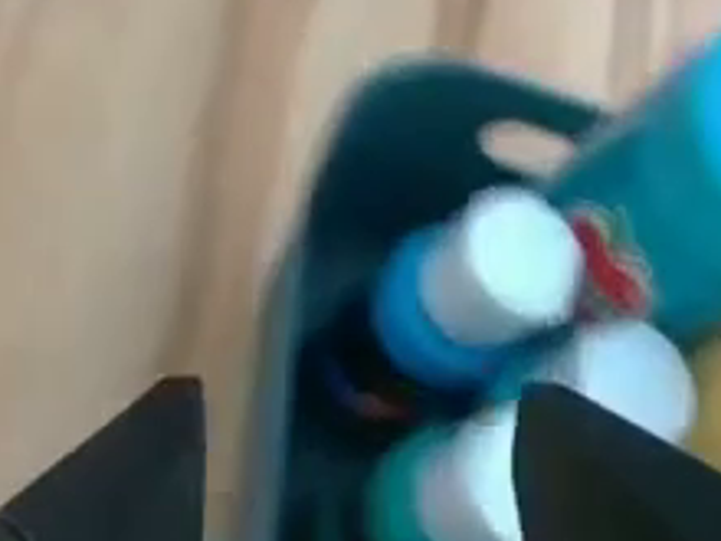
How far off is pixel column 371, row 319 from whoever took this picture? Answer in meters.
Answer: 0.240 m
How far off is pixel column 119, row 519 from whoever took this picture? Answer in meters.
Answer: 0.073 m
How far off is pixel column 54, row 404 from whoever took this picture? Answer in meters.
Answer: 0.263 m
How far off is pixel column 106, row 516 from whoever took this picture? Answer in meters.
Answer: 0.074 m
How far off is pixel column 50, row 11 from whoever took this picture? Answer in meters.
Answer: 0.308 m
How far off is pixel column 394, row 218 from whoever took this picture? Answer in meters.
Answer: 0.288 m
